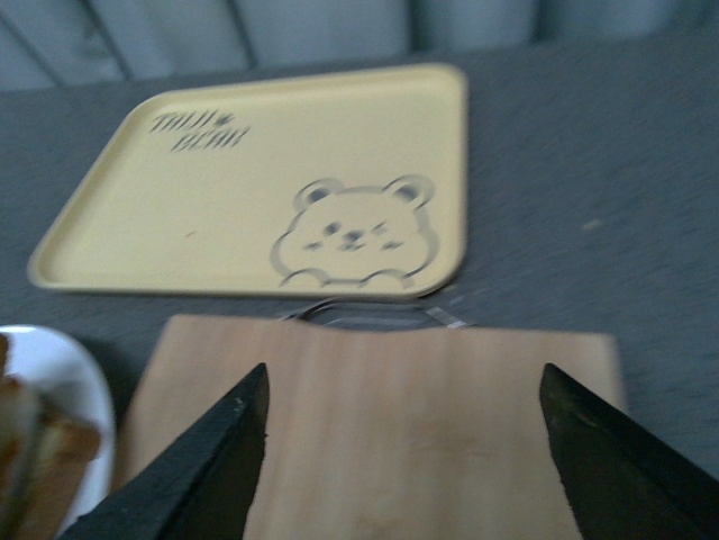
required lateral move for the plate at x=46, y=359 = left
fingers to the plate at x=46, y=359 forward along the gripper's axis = 11.7 centimetres
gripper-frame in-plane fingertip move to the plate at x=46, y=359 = 18.6 centimetres left / 9.7 centimetres down
